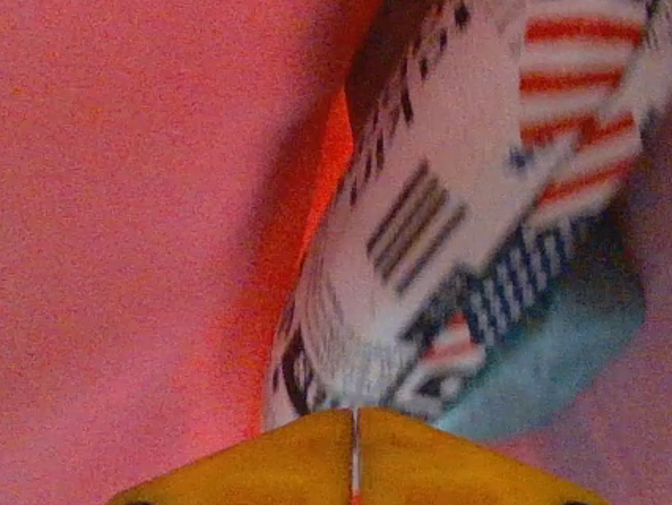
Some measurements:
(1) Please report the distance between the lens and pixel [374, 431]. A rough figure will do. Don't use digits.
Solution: Eight centimetres.
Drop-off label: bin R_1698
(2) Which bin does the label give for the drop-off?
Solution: The drop-off label gives bin R_1698.
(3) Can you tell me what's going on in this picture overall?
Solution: A blurry close-up shows a pale item printed with red stripes and dark patterns, just beyond a pair of yellow gripper fingers. Part of it looks teal on the right side. The background is mostly a grainy pink and red.
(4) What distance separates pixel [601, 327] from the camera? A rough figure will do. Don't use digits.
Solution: Thirteen centimetres.
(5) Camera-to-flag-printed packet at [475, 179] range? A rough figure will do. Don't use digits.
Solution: Eleven centimetres.
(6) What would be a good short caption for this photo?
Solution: Patterned item near yellow gripper fingers
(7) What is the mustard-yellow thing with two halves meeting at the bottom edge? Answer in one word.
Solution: Gripper
